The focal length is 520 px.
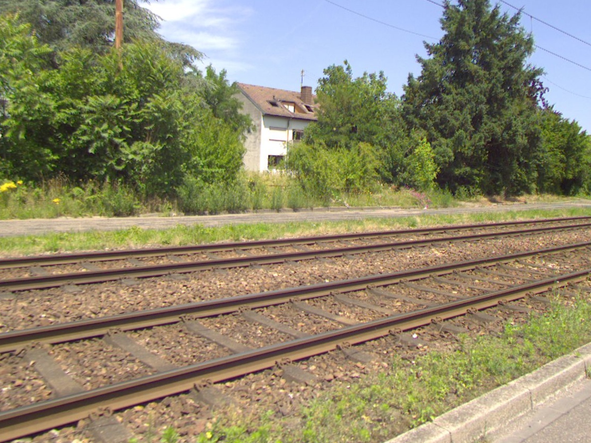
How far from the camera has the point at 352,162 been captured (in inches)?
990

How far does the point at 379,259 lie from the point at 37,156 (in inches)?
463

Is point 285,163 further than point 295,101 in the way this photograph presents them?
No

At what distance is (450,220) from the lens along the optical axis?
55.1 feet

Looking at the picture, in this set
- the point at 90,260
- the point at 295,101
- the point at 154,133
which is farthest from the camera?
the point at 295,101

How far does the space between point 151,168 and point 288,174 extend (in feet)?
23.0

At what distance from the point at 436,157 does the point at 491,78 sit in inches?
299

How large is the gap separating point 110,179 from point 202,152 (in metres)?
3.72

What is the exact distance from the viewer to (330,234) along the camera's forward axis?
12413 millimetres

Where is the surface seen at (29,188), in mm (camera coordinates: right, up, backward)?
(-8049, 948, -15568)

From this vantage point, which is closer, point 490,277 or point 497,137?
point 490,277

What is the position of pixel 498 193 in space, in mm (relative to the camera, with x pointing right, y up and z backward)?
(13708, 1836, -35557)

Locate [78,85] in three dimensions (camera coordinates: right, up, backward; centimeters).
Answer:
(-704, 423, -1652)

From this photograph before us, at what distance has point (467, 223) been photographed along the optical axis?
55.4 ft

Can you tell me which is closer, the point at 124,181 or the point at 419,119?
the point at 124,181

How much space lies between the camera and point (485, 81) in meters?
33.4

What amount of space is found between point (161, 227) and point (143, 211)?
14.0 ft

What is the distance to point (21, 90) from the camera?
14.2 meters

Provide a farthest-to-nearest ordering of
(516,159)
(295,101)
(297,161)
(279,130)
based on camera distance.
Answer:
(295,101), (279,130), (516,159), (297,161)

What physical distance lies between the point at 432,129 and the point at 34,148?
24495 mm

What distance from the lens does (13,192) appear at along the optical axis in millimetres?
15372

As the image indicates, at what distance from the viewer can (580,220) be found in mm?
20659

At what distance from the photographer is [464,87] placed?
33.1 m
